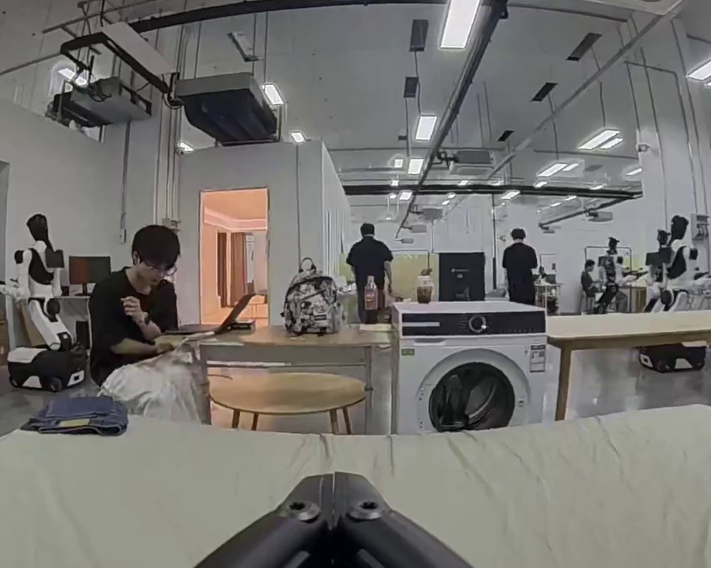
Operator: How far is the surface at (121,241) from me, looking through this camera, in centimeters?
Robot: Looks like 605.4 cm.
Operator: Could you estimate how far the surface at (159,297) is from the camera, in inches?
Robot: About 76.1 in.
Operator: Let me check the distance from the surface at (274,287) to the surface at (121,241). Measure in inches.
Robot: They're about 98.3 in apart.
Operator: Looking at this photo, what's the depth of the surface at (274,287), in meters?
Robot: The camera is 6.728 m from the surface at (274,287).
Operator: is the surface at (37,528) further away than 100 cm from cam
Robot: No
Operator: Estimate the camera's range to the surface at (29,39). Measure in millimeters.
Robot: The surface at (29,39) sits about 5200 mm away.
